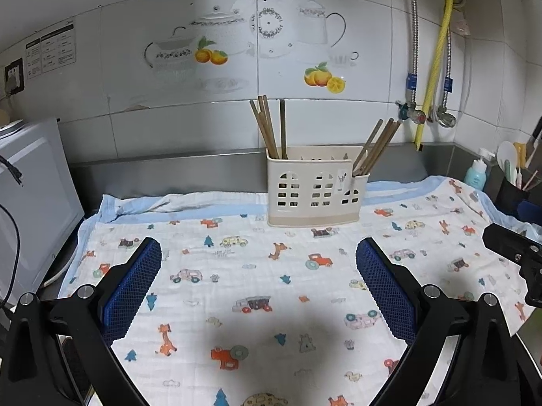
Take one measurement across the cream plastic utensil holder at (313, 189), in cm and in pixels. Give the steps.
Physical size ≈ 15.7 cm
Edge pixels: (317, 145), (318, 226)
Size in pixels = sqrt((318 - 317)^2 + (226 - 145)^2) = 81 px
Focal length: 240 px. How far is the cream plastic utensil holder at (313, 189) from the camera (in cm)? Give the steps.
Distance from the camera = focal length * physical size / size in pixels = 240 * 15.7 / 81 = 46.5 cm
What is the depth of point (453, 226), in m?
0.414
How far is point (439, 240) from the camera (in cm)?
38.3
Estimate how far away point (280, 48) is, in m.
0.453
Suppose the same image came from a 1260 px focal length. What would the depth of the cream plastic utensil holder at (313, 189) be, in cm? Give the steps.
Distance from the camera = focal length * physical size / size in pixels = 1260 * 15.7 / 81 = 244.2 cm
